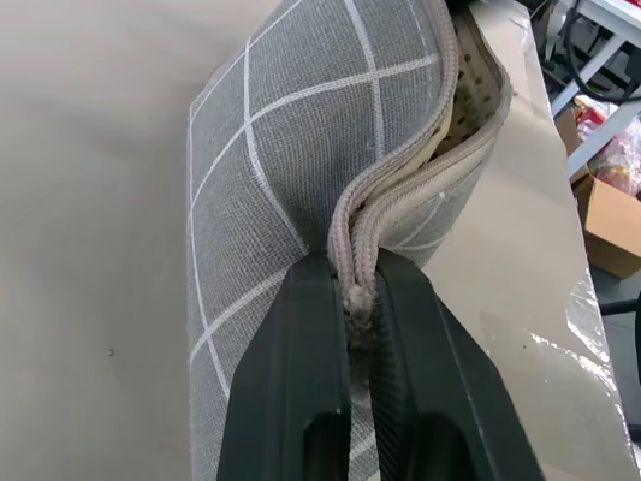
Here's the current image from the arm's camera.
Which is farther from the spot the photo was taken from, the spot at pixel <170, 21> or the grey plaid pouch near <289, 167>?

spot at pixel <170, 21>

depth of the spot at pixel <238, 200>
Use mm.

116

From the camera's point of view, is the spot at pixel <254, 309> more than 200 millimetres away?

No.

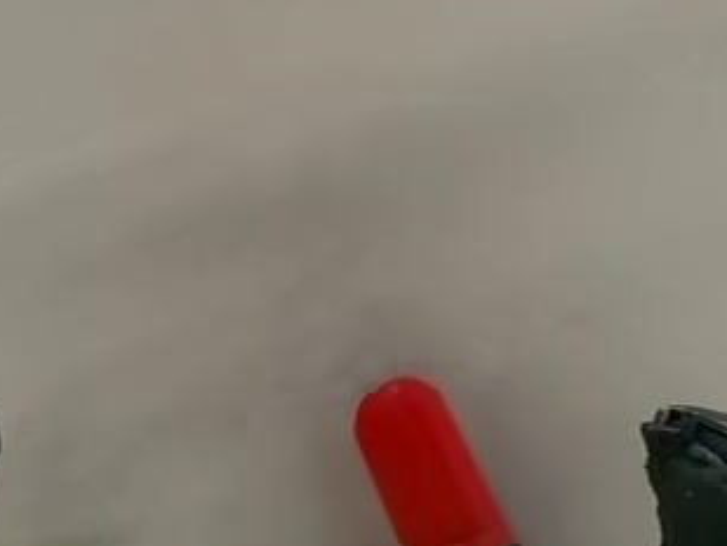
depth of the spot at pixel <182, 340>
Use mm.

135

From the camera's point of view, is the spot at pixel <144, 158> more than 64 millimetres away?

Yes.

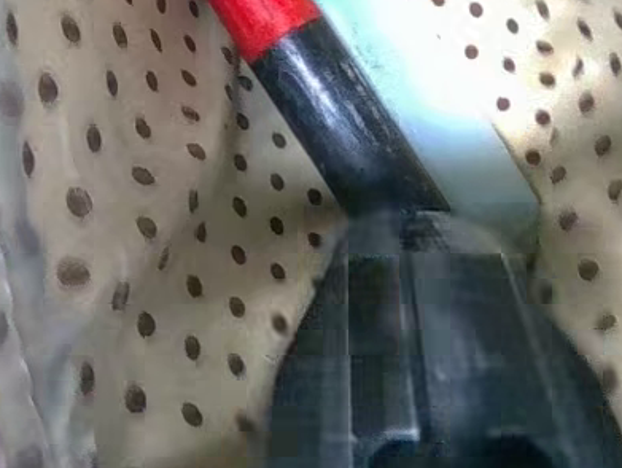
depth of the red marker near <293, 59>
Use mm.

112

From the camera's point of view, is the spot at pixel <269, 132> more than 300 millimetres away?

No.

